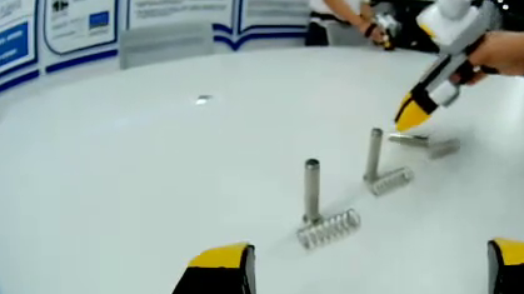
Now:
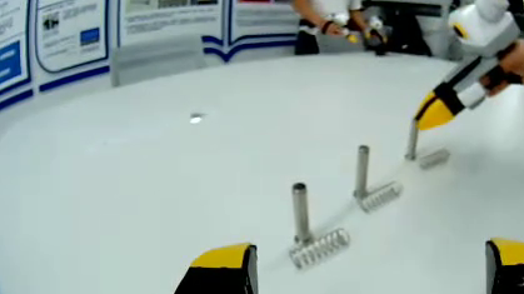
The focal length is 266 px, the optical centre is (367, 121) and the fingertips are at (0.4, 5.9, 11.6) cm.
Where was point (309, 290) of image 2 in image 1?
[316, 271]
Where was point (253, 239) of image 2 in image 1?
[252, 235]
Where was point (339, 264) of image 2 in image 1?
[347, 246]
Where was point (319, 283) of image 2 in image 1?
[327, 264]
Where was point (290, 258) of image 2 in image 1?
[298, 237]
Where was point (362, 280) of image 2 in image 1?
[370, 263]
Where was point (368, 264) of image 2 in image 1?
[374, 249]
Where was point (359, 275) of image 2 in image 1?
[368, 258]
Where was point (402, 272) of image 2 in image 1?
[410, 256]
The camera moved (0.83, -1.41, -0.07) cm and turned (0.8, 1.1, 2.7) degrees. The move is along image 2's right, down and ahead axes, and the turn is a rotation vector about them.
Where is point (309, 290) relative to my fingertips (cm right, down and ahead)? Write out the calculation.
In image 1: (316, 271)
Lens distortion: too large to triangulate
Estimated depth ≈ 16.3 cm
Right of the camera ≈ -4.2 cm
Down from the camera ≈ 12.4 cm
From the fingertips = (right, down, depth) - fingertips = (-4.2, 12.4, 16.3) - (0.4, 5.9, 11.6) = (-4.6, 6.5, 4.7) cm
Between the fingers? no
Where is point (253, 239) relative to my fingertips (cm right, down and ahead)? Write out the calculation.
In image 1: (252, 235)
Lens distortion: too large to triangulate
Estimated depth ≈ 20.2 cm
Right of the camera ≈ -10.0 cm
Down from the camera ≈ 10.4 cm
From the fingertips = (right, down, depth) - fingertips = (-10.0, 10.4, 20.2) - (0.4, 5.9, 11.6) = (-10.4, 4.5, 8.6) cm
Between the fingers? no
